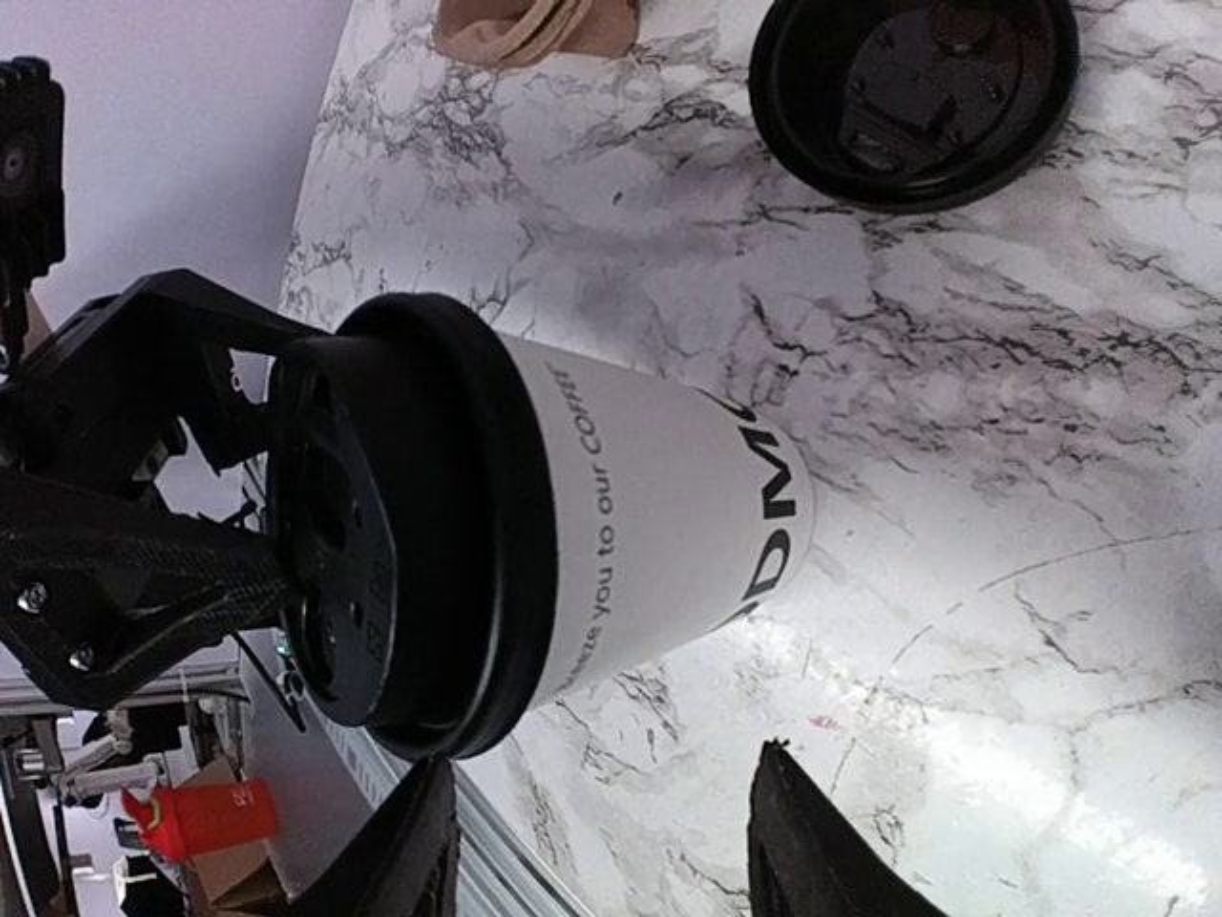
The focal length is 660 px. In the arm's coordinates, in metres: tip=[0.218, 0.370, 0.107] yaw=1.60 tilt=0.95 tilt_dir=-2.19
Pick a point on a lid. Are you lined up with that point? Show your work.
Lid: at (902, 106)
Going straight down, the gripper lands at: (870, 661)
Gap right in the picture ≈ 0.024 m
Gap up in the picture ≈ 0.144 m
Picture right, in the arm's axes = (cos(yaw), sin(yaw)) = (cos(1.60), sin(1.60)) = (-0.029, 1.000)
Picture up, in the arm's axes = (-sin(yaw), cos(yaw)) = (-1.000, -0.029)
Move = gap right × picture right + gap up × picture up = 0.024 × (-0.029, 1.000) + 0.144 × (-1.000, -0.029) = (-0.145, 0.020) m
Target = tip + move = (0.218, 0.370) + (-0.145, 0.020) = (0.073, 0.390) m
Distance to move = √((-0.145)² + 0.020²) = 0.146 m
Lined up (within 0.02 m)? 0.146 ≥ 0.02, so no
